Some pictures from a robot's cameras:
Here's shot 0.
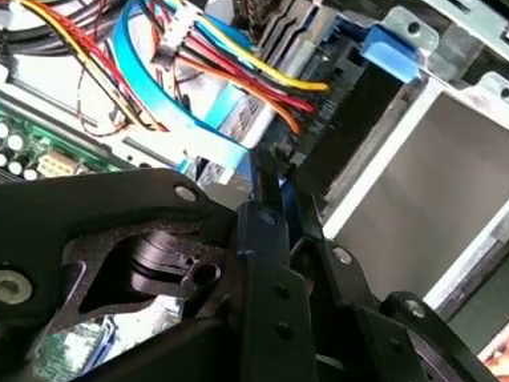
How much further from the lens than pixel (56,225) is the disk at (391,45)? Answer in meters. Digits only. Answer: 0.067
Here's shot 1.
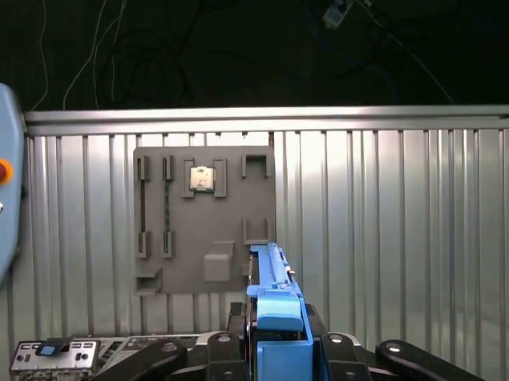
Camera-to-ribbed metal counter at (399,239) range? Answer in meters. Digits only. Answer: 0.483
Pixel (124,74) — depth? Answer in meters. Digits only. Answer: 1.298
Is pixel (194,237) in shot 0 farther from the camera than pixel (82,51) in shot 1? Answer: no
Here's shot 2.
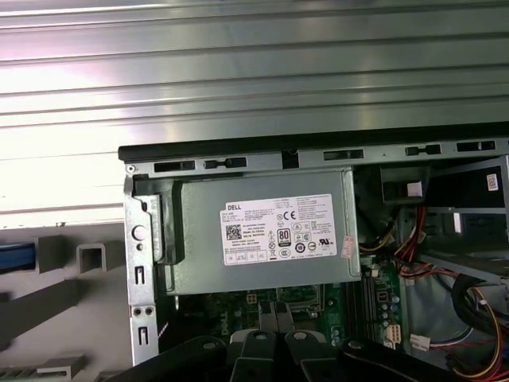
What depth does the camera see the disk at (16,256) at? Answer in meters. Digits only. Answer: 0.300
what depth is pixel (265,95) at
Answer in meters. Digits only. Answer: 0.382
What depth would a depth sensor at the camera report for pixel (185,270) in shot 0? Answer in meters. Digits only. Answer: 0.111
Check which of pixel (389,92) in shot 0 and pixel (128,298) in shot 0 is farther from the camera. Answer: pixel (389,92) in shot 0
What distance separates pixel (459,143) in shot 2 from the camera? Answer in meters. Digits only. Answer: 0.212
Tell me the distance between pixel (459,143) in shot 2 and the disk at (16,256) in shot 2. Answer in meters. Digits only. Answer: 0.392
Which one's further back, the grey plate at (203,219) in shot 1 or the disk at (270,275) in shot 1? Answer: grey plate
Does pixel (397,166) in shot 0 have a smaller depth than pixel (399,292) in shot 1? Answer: yes
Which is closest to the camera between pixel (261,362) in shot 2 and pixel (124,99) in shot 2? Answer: pixel (261,362) in shot 2
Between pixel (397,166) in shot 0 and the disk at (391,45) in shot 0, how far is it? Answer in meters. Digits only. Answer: 0.150
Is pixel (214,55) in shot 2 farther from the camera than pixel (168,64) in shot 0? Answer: yes
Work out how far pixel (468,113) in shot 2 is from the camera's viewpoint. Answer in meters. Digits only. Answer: 0.388
